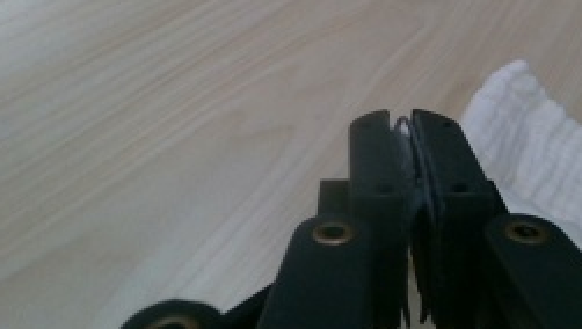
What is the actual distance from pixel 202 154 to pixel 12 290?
0.08 m

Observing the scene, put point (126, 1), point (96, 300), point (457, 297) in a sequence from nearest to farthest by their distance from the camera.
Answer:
point (457, 297) → point (96, 300) → point (126, 1)

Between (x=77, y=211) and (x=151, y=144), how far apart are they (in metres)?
0.04

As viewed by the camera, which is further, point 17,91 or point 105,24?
point 105,24

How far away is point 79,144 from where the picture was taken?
0.20m

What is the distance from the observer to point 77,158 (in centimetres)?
19.8

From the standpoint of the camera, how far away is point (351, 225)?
7.0 centimetres

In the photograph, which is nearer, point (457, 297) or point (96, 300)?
point (457, 297)

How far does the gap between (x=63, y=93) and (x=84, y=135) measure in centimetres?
2.2

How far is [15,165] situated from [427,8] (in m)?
0.22

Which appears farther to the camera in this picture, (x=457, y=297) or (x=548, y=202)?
(x=548, y=202)

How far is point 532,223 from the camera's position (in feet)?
0.23

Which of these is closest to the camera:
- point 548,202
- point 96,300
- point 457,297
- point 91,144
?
point 457,297

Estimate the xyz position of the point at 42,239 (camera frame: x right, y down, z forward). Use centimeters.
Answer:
(-8.1, 2.4, 18.1)

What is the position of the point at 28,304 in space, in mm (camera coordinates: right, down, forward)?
(-80, 43, 170)

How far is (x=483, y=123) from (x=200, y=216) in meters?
0.14

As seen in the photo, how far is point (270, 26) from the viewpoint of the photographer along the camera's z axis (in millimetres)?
253

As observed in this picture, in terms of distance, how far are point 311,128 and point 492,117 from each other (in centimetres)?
9.4

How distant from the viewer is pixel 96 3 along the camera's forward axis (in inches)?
9.47

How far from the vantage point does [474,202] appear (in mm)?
71

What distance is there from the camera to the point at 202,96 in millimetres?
223

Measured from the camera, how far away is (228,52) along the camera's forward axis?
0.24 metres

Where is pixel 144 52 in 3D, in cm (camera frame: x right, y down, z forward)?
(-6.4, -5.1, 23.0)
